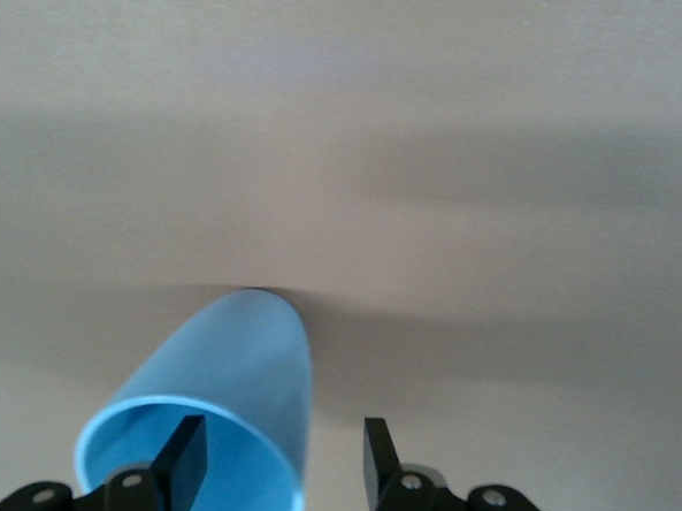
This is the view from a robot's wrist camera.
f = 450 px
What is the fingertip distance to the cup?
1.4 inches
